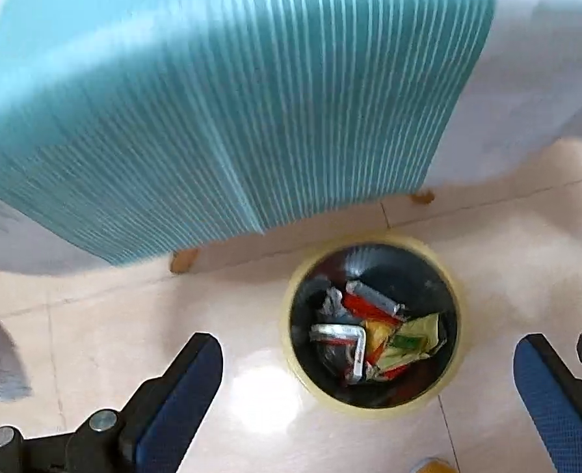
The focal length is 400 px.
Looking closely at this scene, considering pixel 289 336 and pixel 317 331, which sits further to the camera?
pixel 317 331

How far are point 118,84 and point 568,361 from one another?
86.0 centimetres

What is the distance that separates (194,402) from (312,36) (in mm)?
120

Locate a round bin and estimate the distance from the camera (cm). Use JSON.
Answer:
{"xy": [300, 367], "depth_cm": 46.4}

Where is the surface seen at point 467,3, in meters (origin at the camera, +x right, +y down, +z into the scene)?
(0.060, -0.084, 0.116)

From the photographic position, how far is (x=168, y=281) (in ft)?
2.501

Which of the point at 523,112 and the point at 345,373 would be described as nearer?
the point at 523,112

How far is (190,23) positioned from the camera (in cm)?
11.5

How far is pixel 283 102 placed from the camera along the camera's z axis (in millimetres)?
153

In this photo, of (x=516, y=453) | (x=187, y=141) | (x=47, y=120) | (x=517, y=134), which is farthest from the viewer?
(x=516, y=453)

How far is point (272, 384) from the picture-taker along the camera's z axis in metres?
0.692

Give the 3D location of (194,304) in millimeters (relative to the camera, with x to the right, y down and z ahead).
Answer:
(-186, 129, 745)

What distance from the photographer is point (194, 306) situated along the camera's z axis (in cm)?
74.4

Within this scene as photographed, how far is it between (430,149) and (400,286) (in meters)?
0.453

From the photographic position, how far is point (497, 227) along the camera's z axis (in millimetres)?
737

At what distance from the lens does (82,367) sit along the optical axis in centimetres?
72.3

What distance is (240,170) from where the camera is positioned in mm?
194

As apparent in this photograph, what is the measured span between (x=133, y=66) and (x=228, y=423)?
2.247 ft
